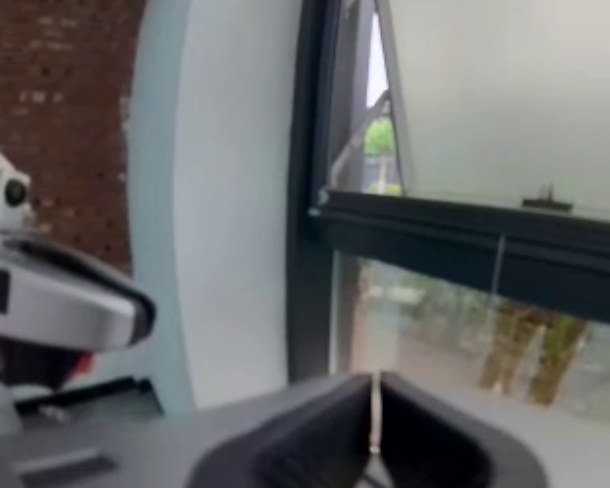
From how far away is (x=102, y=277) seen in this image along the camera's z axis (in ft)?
0.539

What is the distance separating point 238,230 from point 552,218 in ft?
1.832

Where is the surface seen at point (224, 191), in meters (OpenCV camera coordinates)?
(-0.161, -0.103, 0.588)

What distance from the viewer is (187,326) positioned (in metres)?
0.595

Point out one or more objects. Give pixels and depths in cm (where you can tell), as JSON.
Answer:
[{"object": "cord", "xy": [501, 259]}, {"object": "dark crossbar", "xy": [561, 251], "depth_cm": 27.5}]

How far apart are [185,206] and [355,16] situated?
1.962ft

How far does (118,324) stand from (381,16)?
81.9 cm

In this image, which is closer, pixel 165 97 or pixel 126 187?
pixel 165 97

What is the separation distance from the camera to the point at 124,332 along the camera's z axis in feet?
0.412

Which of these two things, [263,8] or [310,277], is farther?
[310,277]

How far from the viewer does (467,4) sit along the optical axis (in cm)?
47.4

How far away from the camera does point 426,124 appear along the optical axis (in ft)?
2.301

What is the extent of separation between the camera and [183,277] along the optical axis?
22.49 inches

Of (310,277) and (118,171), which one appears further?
(118,171)

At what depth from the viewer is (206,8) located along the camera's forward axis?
1.538 feet

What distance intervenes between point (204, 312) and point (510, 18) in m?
0.893

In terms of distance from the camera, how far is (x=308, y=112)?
62.1 cm

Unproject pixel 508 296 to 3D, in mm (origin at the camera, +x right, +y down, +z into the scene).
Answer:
(279, 78, 344)
